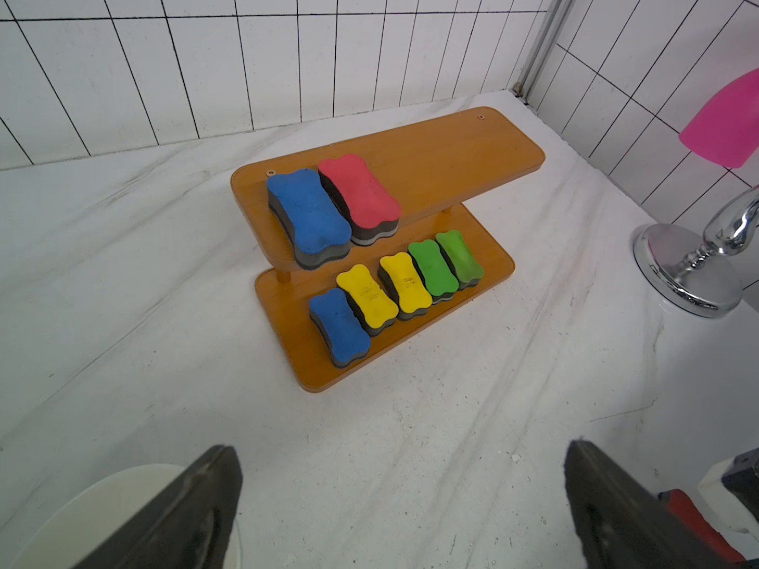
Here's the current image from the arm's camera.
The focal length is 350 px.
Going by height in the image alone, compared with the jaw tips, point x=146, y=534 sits lower.
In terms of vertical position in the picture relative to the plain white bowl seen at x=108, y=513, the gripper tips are further up.
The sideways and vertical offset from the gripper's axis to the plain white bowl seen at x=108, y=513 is 17.6 cm to the left and 14.1 cm down.
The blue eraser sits 24.2 cm from the gripper's fingertips.
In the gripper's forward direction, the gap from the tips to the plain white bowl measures 6.5 cm.
